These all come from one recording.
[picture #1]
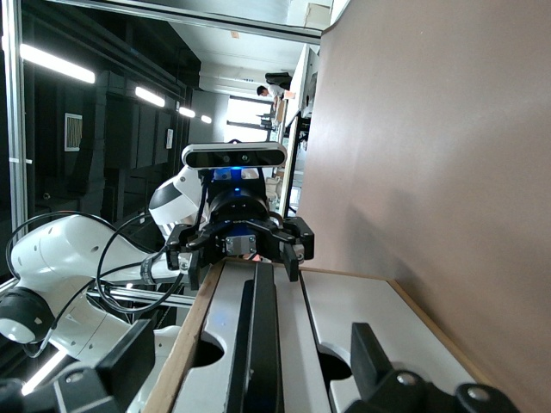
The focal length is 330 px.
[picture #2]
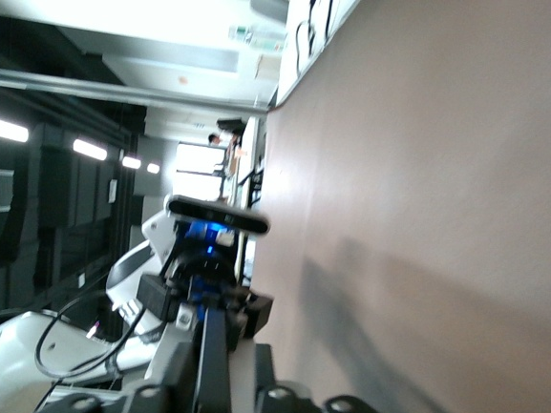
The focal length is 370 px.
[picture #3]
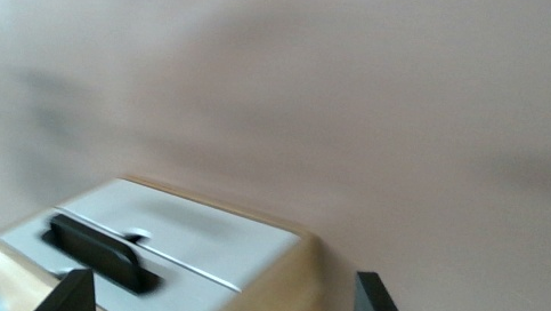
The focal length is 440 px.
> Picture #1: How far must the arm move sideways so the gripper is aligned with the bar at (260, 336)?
About 2 millimetres right, I think.
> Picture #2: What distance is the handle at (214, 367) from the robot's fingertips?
About 23 millimetres from the handle at (214, 367).
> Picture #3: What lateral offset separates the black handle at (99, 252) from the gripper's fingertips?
Roughly 140 millimetres left.
